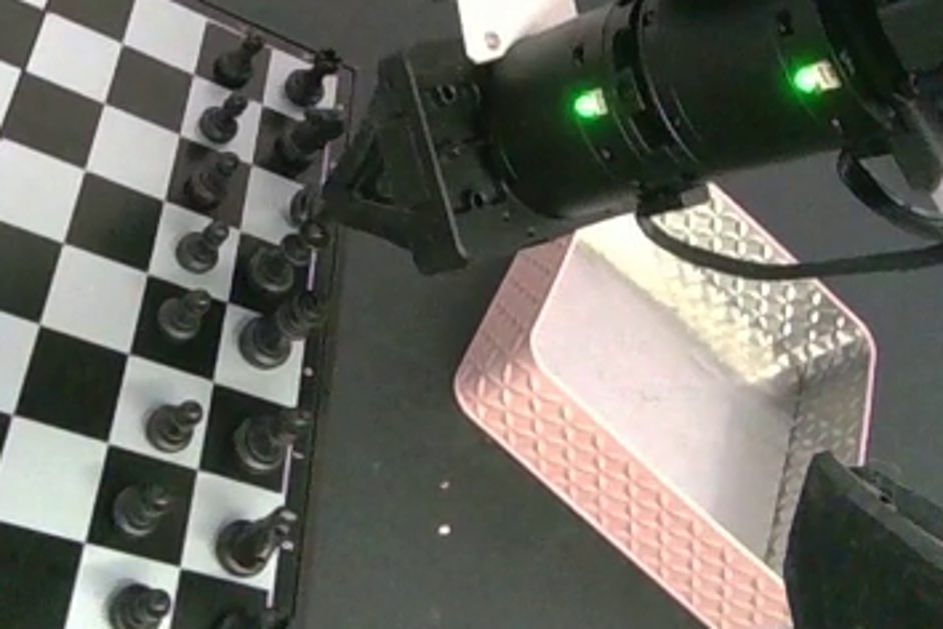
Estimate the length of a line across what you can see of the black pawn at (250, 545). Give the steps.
Physical size: about 2.3 cm
Edges: (220, 554), (289, 535)
Size in the image = sqrt((289 - 220)^2 + (554 - 535)^2) = 72 px
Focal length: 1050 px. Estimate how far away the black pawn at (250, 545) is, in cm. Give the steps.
Distance = focal length * physical size / size in the image = 1050 * 2.3 / 72 = 33.5 cm
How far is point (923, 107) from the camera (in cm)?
22.1
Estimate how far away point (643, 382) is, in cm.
49.2
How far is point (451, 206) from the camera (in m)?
0.297
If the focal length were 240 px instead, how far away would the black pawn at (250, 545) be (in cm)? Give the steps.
Distance = focal length * physical size / size in the image = 240 * 2.3 / 72 = 7.7 cm
